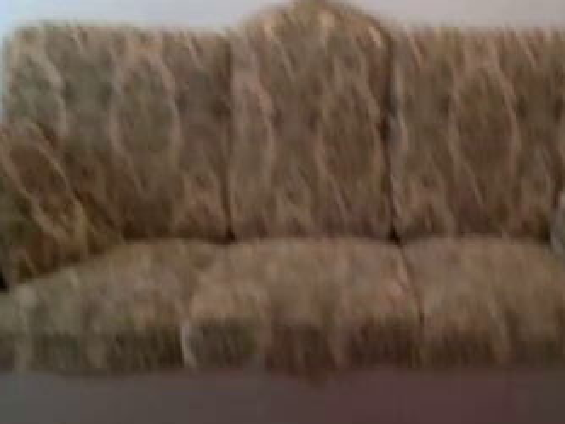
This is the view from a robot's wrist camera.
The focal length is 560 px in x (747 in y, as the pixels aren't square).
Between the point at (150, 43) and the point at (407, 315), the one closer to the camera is the point at (407, 315).
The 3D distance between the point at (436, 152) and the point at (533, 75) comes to 0.37 m.
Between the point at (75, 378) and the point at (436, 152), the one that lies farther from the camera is the point at (436, 152).
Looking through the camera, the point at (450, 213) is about 1.80 m away.
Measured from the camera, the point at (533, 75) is 1.78 m away.
